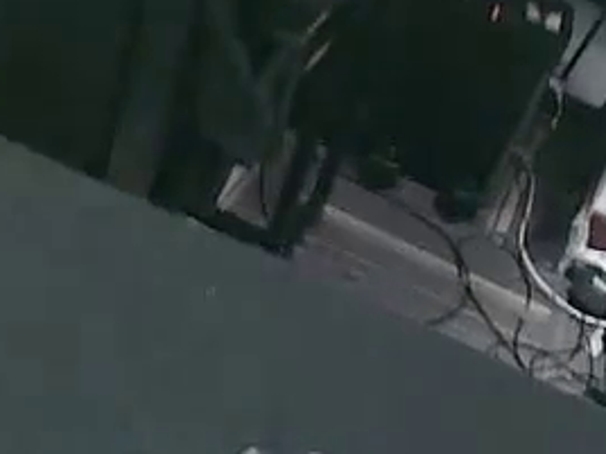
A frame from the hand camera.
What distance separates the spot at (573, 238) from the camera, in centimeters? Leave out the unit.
161.2
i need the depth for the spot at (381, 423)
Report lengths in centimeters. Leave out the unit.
38.8
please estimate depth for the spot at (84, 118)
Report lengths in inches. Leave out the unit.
29.8
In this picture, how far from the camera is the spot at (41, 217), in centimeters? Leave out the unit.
42.3
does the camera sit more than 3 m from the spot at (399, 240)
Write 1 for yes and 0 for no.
0
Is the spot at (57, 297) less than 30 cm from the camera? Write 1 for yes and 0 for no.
0
